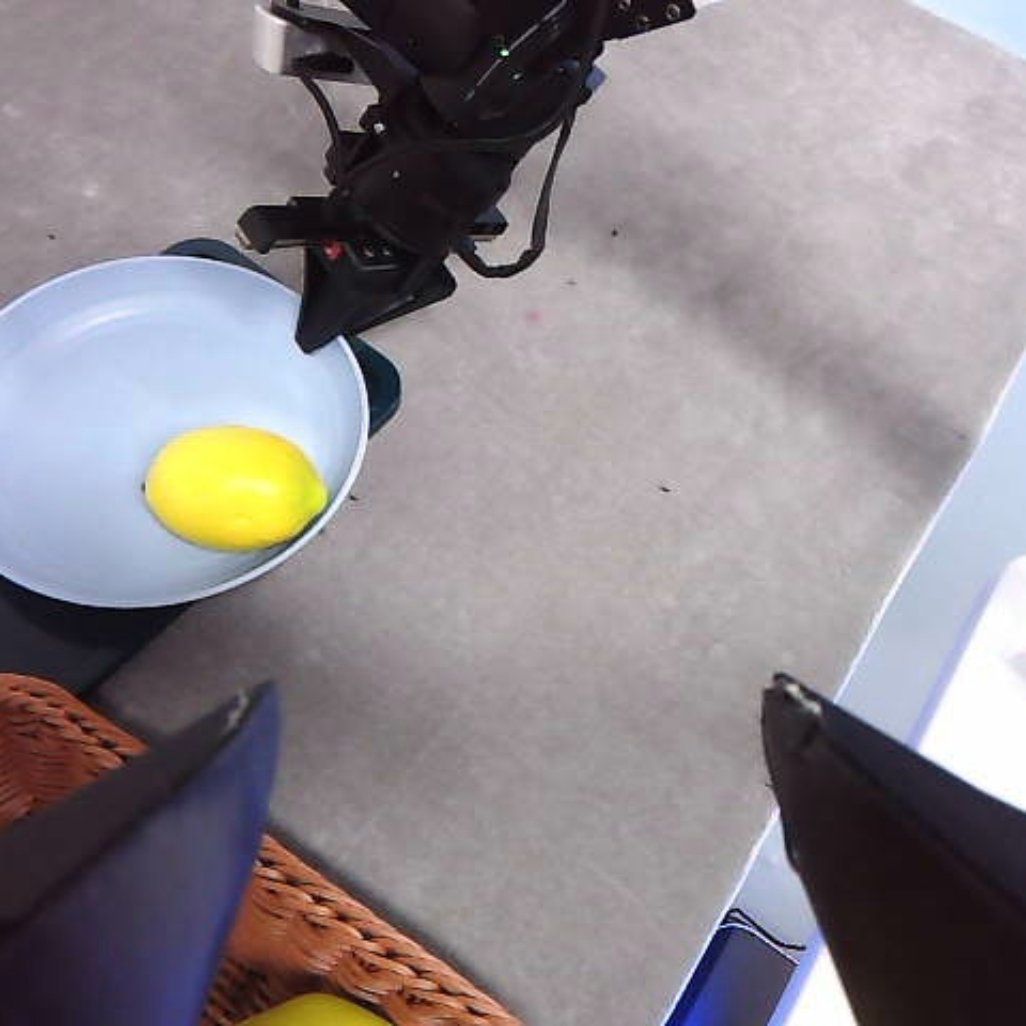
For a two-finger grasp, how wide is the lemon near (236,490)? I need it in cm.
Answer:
Roughly 5.7 centimeters.
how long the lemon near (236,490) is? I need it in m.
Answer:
0.080 meters end to end.
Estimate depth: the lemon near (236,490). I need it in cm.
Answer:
It's 43.3 centimeters away.
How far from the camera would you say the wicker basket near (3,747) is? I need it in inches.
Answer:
15.0 inches or so.
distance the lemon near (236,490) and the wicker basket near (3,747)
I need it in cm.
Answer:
Around 13.7 centimeters.
